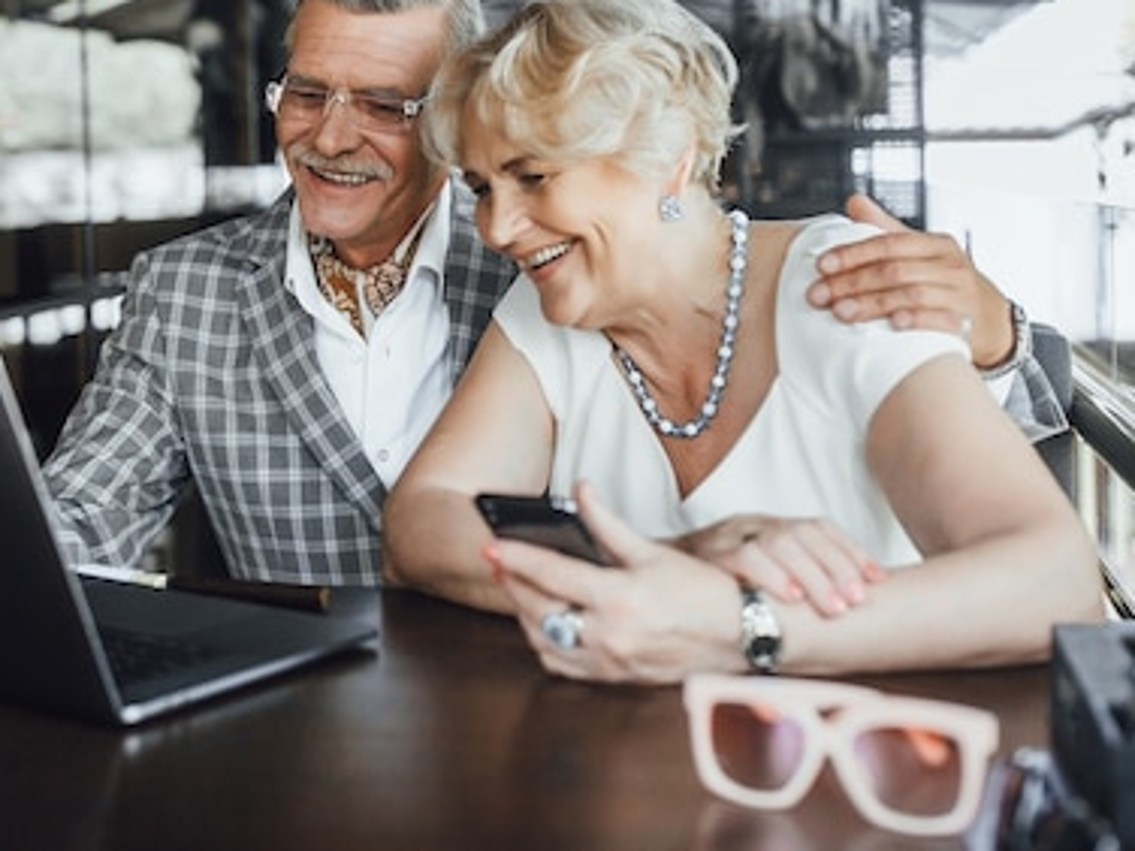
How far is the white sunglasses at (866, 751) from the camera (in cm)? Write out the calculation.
Opposite edges: (683, 702), (994, 755)
Real span ≈ 19.4 cm
Span in pixels = √((994 − 683)² + (755 − 702)²) = 315 px
Focal length ≈ 1790 px
Distance from the camera = focal length × real span ÷ span in pixels = 1790 × 19.4 ÷ 315 = 110.2 cm
